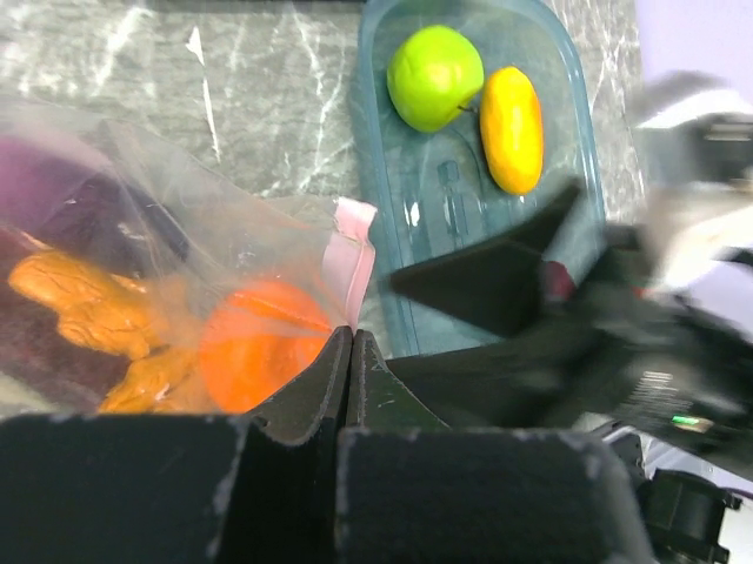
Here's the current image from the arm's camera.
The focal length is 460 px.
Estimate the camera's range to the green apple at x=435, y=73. I'd estimate 35.7 cm.
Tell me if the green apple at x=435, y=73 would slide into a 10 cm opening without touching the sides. yes
